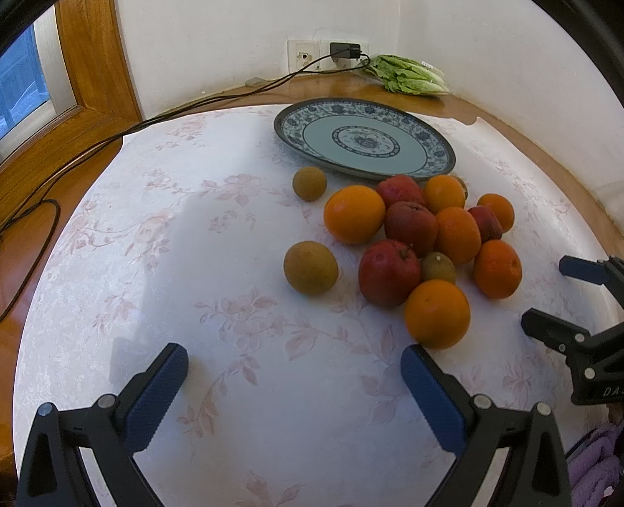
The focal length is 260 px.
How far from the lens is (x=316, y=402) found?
9.5 centimetres

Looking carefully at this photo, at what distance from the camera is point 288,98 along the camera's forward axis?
36.7 centimetres

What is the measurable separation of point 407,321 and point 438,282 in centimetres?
2.2

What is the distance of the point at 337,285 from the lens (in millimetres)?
133

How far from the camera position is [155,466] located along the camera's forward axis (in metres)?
0.066

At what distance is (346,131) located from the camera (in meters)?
0.244

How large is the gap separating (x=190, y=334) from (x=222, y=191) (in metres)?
0.110

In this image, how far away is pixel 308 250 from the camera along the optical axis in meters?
0.117

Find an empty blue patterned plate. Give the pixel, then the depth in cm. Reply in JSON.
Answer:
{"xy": [365, 138], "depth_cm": 23.7}

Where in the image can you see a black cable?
(96,147)

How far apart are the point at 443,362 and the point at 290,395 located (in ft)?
0.251

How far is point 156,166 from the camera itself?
0.685 feet

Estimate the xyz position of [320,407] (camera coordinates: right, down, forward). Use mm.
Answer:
(5, 64, 94)

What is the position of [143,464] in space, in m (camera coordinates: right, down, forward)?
(-0.074, 0.093, 0.065)

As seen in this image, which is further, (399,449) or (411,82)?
(411,82)

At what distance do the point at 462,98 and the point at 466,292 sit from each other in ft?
2.331

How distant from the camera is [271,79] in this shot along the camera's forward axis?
46.8 cm

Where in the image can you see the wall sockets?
[313,46]

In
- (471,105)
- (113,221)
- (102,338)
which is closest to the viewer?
(102,338)

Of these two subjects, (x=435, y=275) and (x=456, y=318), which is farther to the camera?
(x=435, y=275)
